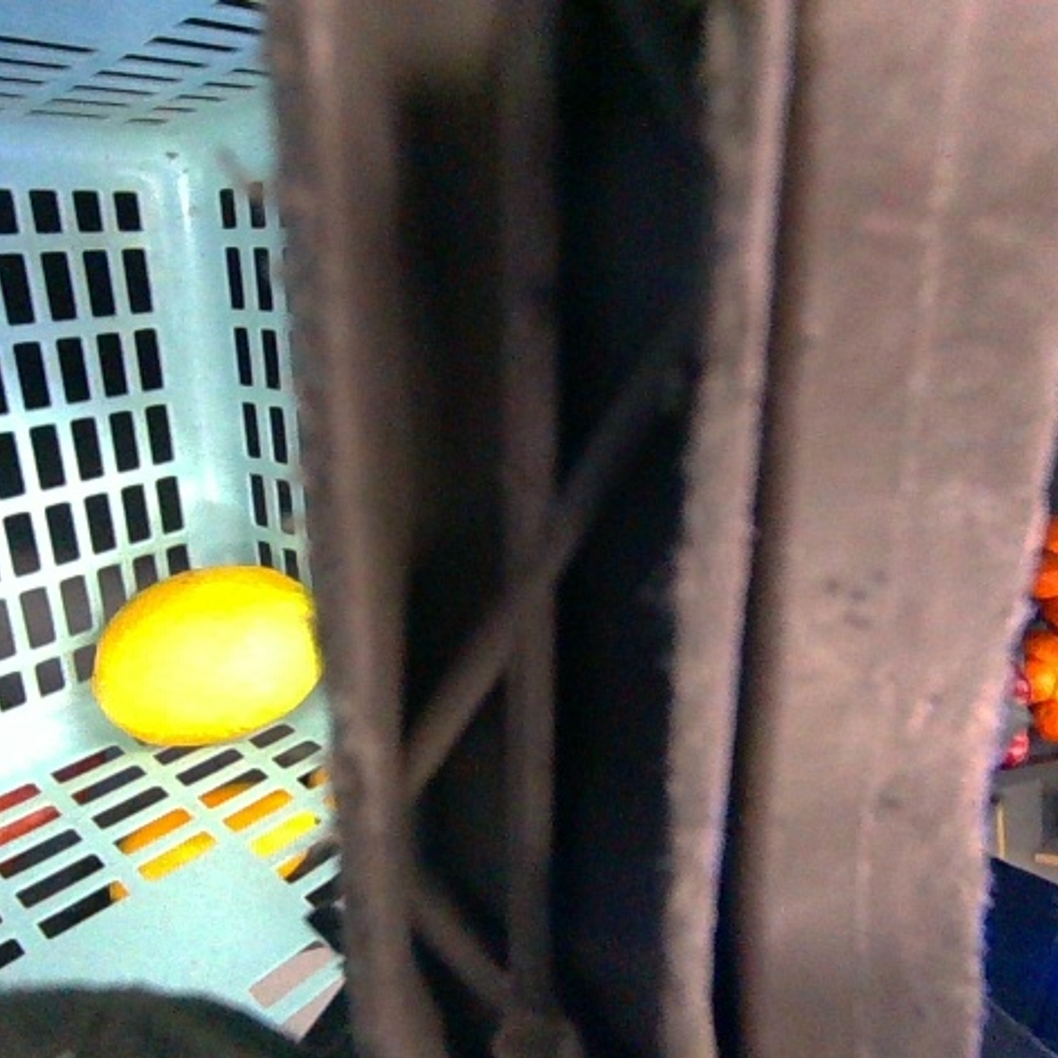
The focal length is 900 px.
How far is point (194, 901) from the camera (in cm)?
26.6
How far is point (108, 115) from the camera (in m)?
0.27
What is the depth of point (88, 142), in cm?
28.2
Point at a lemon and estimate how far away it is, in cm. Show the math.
Location: (205, 661)
Opposite edges: (191, 572), (215, 739)
Size in pixels = sqrt((215 - 191)^2 + (739 - 572)^2) = 169 px
True size: about 6.1 cm
Depth = focal length * true size / size in pixels = 900 * 6.1 / 169 = 32.5 cm
